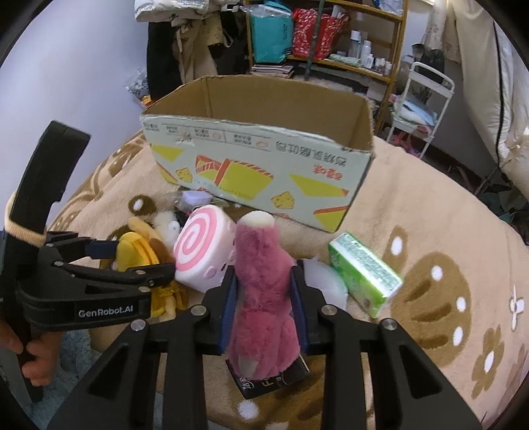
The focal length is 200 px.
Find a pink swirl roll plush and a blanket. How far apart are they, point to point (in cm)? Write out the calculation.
Pink swirl roll plush: pixel (204, 247), depth ≈ 16.6 cm
Blanket: pixel (392, 220), depth ≈ 23.4 cm
Difference across the image ≈ 22.2 cm
Depth difference = 23.4 − 16.6 = 6.8 cm
Total distance = √(difference across the image² + depth difference²) = √(22.2² + 6.8²) = 23.2 cm
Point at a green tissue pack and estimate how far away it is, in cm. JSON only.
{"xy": [370, 279], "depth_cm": 14.0}
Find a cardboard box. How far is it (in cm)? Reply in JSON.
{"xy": [287, 148], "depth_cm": 15.5}
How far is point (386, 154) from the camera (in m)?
0.313
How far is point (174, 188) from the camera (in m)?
0.268
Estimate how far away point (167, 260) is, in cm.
16.9
